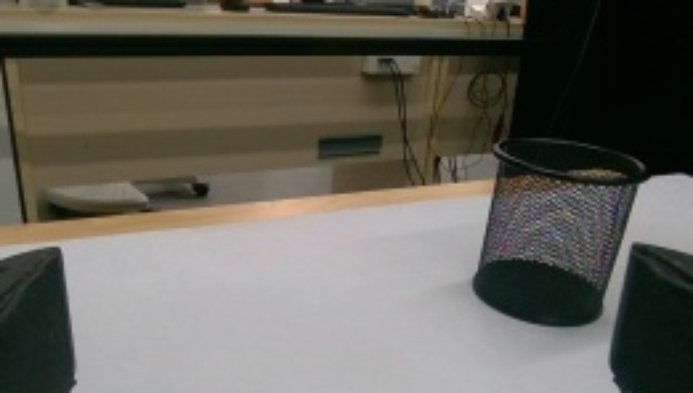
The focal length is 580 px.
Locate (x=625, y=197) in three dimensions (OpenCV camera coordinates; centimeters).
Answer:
(15.7, 0.2, 34.9)

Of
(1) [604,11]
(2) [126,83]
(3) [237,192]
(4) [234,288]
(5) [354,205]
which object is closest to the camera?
(4) [234,288]

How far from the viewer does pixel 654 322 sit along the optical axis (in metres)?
0.09

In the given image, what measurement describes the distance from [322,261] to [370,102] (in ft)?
4.35

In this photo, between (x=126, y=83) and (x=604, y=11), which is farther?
(x=604, y=11)

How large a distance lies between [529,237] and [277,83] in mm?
1282

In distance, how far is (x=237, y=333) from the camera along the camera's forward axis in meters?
0.33

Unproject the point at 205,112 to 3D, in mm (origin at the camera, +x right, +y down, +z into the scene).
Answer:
(-374, -220, 1504)

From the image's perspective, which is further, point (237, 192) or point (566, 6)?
point (237, 192)

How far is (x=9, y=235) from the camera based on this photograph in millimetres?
464

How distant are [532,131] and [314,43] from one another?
0.70m

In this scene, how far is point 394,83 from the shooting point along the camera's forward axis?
172.7 cm

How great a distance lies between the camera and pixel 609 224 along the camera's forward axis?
1.157ft

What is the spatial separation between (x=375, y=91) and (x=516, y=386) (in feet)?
4.78

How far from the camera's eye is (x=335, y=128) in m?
1.70

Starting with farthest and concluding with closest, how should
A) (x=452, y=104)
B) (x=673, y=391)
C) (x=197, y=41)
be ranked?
(x=452, y=104) → (x=197, y=41) → (x=673, y=391)

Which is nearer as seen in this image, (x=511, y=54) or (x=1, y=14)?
(x=1, y=14)

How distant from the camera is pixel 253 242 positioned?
44.9cm

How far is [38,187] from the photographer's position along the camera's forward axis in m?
1.37

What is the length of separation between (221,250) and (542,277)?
22.4 centimetres

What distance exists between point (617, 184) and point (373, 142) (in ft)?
4.74

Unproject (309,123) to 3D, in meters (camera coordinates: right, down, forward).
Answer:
(-0.111, -0.205, 1.655)

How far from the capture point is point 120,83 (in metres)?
1.37
